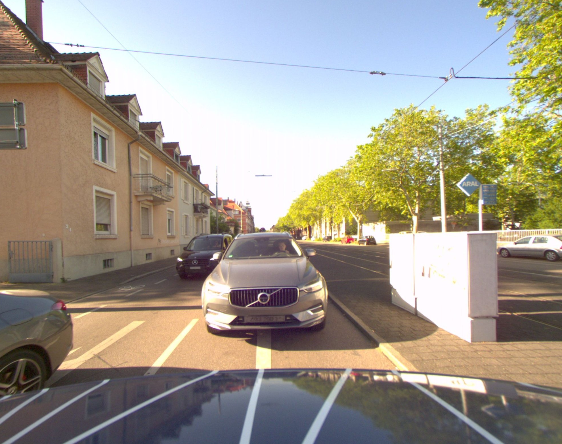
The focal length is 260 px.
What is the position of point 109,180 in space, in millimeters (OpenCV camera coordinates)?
(-8111, -1944, 11691)

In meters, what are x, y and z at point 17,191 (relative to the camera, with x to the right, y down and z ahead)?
(-9.41, -1.09, 8.59)

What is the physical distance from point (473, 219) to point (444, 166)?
16.0 metres

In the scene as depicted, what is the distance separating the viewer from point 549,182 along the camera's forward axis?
4087 centimetres

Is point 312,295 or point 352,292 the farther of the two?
point 352,292

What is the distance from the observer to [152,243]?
16084 mm

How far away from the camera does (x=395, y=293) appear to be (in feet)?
16.9

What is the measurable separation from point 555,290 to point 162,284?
1166cm

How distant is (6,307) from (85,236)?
28.9 feet

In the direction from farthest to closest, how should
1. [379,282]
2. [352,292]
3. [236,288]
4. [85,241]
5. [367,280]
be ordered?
1. [85,241]
2. [367,280]
3. [379,282]
4. [352,292]
5. [236,288]

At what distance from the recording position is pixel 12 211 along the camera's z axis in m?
8.55

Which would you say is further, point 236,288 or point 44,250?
point 44,250

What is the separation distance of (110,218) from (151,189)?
9.80ft

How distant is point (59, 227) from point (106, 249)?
8.99ft

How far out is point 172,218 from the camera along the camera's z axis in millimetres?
20318

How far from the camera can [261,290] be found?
3.42 meters

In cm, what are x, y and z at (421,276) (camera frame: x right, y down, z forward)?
(225, 90, 433)

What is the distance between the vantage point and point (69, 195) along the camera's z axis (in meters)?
9.25

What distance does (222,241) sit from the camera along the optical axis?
11.0m

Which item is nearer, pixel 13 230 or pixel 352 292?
pixel 352 292

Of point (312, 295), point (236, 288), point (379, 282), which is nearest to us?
point (236, 288)

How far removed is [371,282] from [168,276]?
862 centimetres

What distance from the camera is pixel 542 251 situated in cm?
1525
